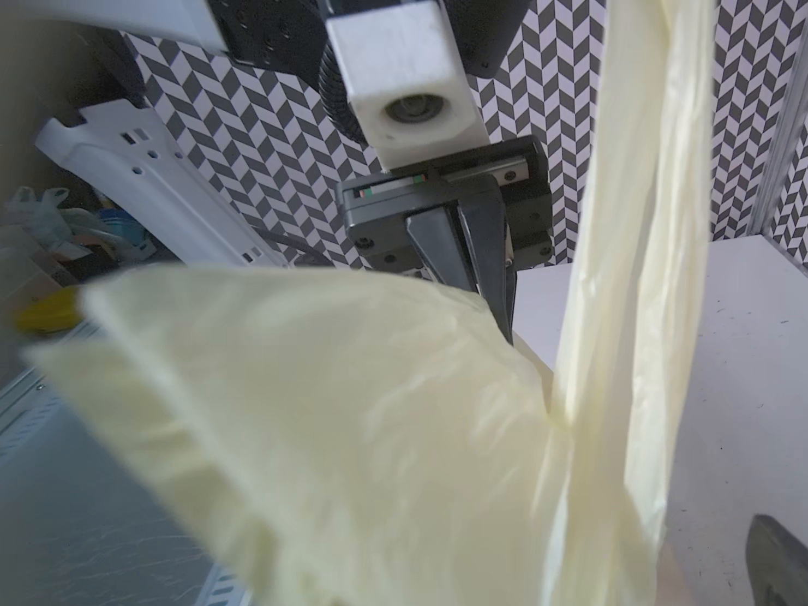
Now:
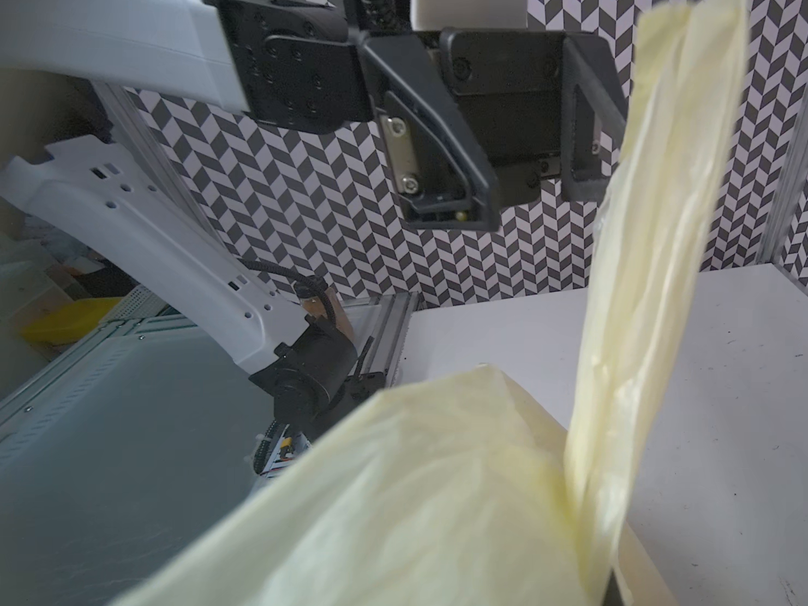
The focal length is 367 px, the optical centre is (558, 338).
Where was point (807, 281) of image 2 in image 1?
[795, 251]
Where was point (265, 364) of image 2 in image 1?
moved
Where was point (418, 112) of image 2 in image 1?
moved
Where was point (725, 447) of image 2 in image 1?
[713, 407]
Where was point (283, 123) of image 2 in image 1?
moved
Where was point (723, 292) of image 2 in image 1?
[715, 262]
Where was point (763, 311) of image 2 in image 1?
[752, 280]
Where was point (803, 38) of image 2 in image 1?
[793, 6]
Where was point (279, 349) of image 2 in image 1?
moved
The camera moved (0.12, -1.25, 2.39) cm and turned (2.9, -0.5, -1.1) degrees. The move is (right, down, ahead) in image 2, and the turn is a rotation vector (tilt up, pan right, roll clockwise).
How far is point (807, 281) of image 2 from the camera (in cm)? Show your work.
In image 1: (795, 251)
Lens distortion: small
Corrected for the turn = (795, 251) rotated by (-2.9, 0.5, 1.1) degrees = (799, 275)
Shift in x = 799 − 807 = -8 px, too small to triangulate
Depth ≈ 68.5 cm
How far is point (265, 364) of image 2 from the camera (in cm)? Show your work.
In image 1: it moved, so can't triangulate
Depth ≈ 35.8 cm
